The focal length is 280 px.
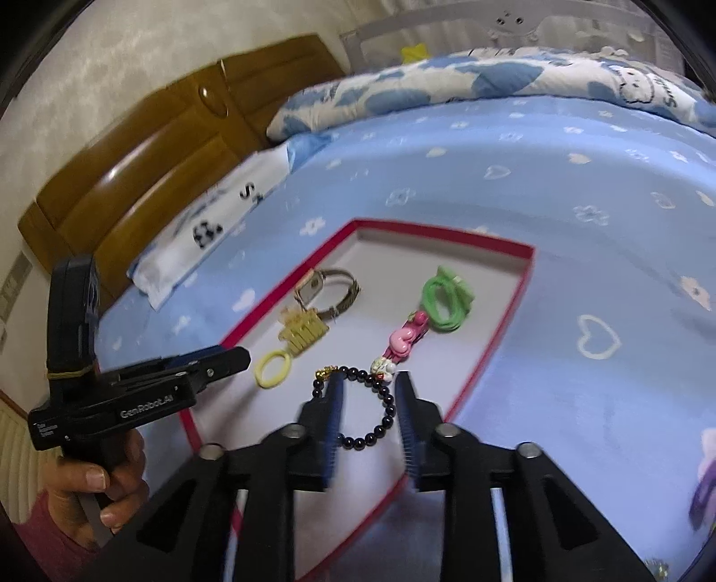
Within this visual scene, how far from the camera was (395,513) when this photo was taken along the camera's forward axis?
12.2 cm

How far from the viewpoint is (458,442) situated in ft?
0.235

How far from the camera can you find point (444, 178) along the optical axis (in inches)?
13.36

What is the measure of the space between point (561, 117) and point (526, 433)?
2.048ft

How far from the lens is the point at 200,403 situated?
235 mm

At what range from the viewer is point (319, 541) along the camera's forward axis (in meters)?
0.120

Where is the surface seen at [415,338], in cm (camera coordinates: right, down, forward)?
(3.8, 2.3, 19.5)

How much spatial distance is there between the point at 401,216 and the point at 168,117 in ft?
3.258

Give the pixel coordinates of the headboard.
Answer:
(134,179)

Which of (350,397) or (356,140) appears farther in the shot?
(356,140)

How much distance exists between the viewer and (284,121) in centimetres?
88.3

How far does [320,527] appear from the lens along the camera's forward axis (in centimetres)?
12.7

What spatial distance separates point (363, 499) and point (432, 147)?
1.684 ft

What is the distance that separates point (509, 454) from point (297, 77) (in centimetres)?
153.0

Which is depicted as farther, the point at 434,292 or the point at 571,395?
the point at 434,292

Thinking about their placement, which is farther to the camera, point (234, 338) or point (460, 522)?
point (234, 338)

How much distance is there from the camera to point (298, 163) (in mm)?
665

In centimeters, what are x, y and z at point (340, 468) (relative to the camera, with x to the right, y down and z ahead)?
(-1.4, 10.1, 15.2)
